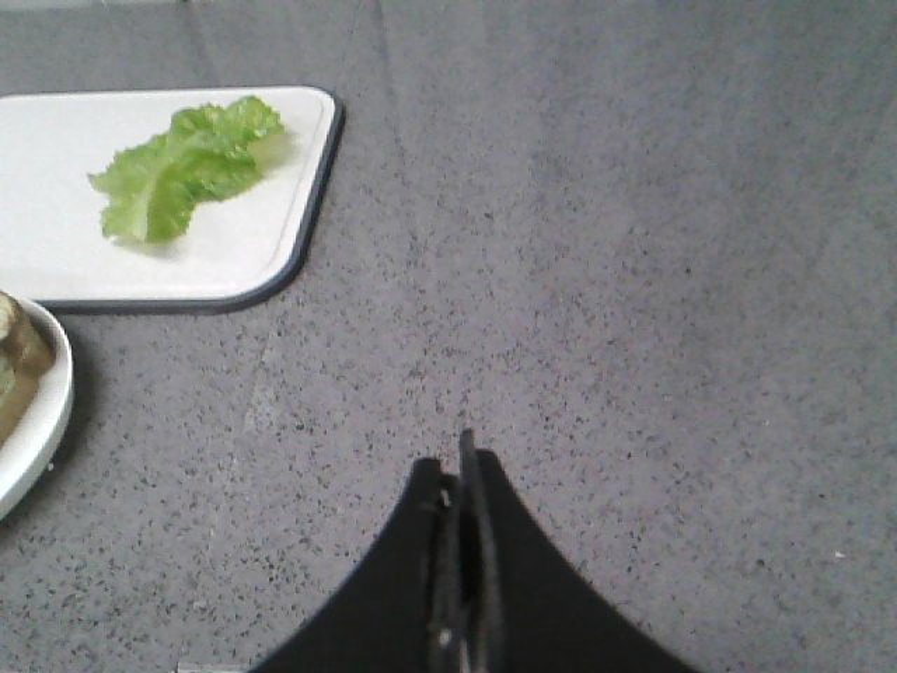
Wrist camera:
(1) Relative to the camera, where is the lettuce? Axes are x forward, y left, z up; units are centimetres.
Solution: (46.4, 16.9, 10.4)
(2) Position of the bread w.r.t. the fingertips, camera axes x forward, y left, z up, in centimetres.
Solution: (24.2, 21.8, 1.3)
